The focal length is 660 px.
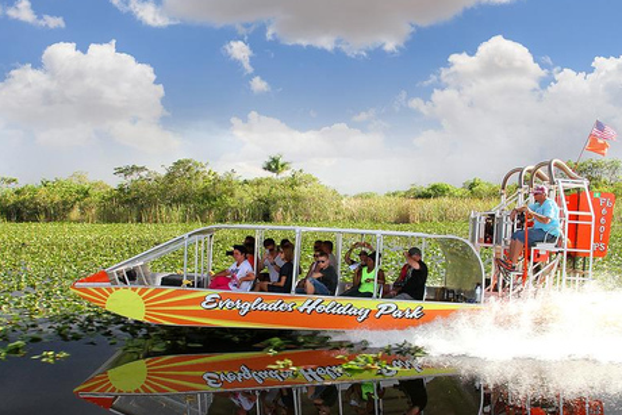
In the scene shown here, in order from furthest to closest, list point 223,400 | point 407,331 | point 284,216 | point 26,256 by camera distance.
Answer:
point 284,216 > point 26,256 > point 407,331 > point 223,400

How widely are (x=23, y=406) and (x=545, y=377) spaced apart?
672 cm

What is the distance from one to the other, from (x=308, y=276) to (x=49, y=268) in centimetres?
1275

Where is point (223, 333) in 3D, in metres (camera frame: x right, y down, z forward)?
(-1.58, 2.29, 11.95)

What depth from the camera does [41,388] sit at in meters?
8.67

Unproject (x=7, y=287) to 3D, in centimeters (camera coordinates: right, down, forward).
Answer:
(-764, 203, 1683)

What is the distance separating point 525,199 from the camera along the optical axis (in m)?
12.0

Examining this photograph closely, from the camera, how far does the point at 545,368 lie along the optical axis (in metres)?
9.20

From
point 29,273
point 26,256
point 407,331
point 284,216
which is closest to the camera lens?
point 407,331

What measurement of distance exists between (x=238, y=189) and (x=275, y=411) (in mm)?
47181

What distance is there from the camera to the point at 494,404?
7709 mm

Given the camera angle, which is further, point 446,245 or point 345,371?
point 446,245

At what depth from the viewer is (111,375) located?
9217 millimetres

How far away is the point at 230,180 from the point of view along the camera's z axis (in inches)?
2195

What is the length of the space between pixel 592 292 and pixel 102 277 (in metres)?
9.99

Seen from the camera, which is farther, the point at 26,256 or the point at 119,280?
the point at 26,256

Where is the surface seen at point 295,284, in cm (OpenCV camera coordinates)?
(-24, 125, 1060)

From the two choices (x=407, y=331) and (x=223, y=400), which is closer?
(x=223, y=400)

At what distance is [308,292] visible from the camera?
34.5 ft

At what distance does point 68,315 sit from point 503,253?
28.3 ft

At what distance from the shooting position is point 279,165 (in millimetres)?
75242

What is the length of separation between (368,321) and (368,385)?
2.10m

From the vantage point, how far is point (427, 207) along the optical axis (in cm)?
4249
